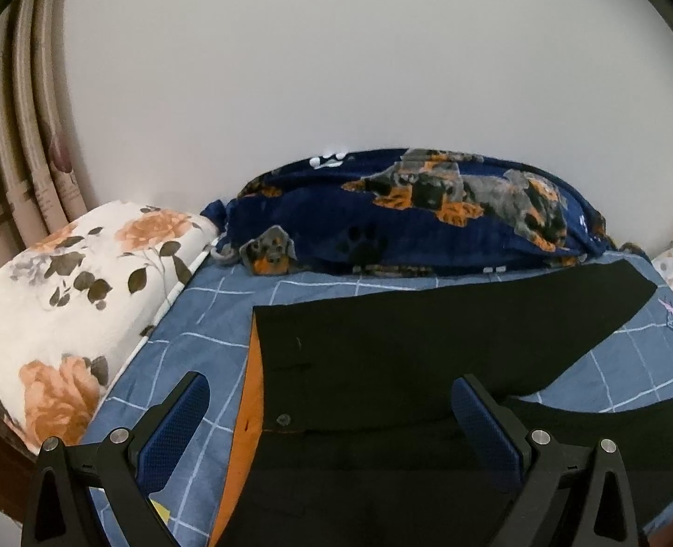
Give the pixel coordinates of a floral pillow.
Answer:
(63, 311)

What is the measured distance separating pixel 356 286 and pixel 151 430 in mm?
384

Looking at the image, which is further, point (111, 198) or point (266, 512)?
point (111, 198)

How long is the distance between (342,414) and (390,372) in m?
0.074

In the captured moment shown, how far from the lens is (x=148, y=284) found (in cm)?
41.8

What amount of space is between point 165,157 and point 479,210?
2.258 feet

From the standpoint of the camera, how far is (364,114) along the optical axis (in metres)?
0.496

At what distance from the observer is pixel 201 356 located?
35.0cm

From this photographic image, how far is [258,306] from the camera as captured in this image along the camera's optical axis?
1.312ft

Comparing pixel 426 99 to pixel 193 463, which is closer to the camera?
pixel 193 463

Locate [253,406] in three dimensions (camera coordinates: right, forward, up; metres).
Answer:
(-0.091, 0.281, -0.145)

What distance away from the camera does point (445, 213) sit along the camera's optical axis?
42.2 cm

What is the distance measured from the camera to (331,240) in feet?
1.473

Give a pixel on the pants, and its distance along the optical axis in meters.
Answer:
(398, 357), 0.316 meters

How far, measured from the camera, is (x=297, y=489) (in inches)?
7.84

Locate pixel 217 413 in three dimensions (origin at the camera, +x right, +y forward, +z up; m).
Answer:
(-0.135, 0.277, -0.158)

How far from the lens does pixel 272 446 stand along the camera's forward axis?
0.784 feet

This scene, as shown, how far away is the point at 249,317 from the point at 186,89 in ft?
1.708

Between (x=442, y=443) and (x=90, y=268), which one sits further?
(x=90, y=268)
